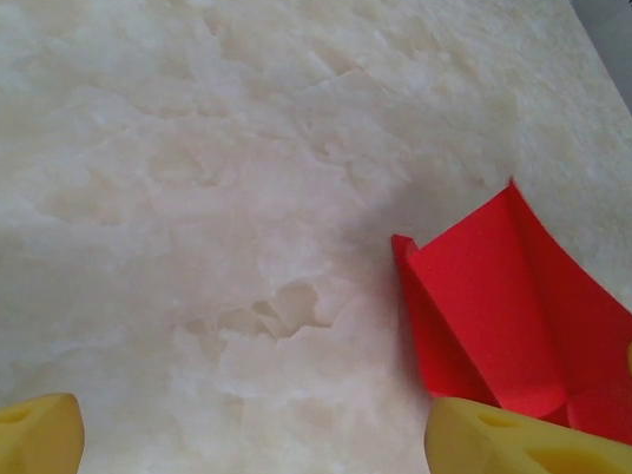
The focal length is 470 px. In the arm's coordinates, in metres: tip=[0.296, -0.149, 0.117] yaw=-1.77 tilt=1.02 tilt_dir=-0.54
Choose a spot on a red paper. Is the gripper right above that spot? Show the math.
Red paper: pixel (519, 334)
Spot straight below the gripper: (122, 449)
Error right in the picture ≈ 0.174 m
Error up in the picture ≈ 0.057 m
Picture right, in the arm's axes = (cos(yaw), sin(yaw)) = (cos(-1.77), sin(-1.77)) = (-0.198, -0.980)
Picture up, in the arm's axes = (-sin(yaw), cos(yaw)) = (0.980, -0.198)
Move = error right × picture right + error up × picture up = 0.174 × (-0.198, -0.980) + 0.057 × (0.980, -0.198) = (0.021, -0.182) m
New position = tip + move = (0.296, -0.149) + (0.021, -0.182) = (0.317, -0.331) m
Distance to move = √(0.021² + (-0.182)²) = 0.183 m
Lined up (within 0.02 m)? 0.183 ≥ 0.02, so no
